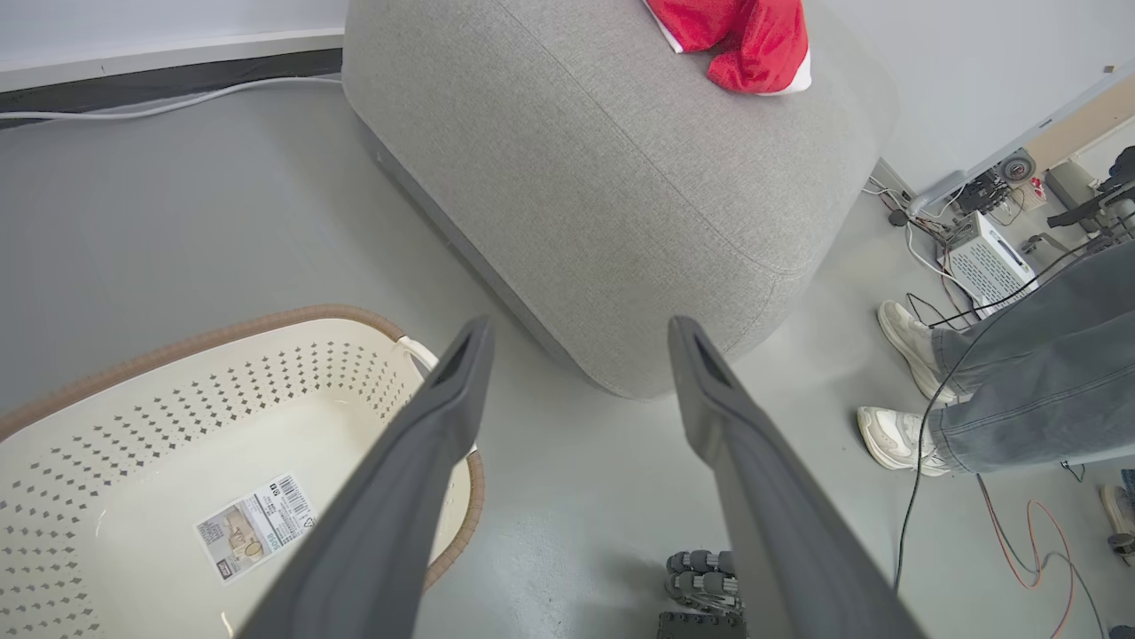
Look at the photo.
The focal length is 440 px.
**Determine the physical width of the label sticker.**
Something like 56 mm.

**what depth is the label sticker at**
About 385 mm.

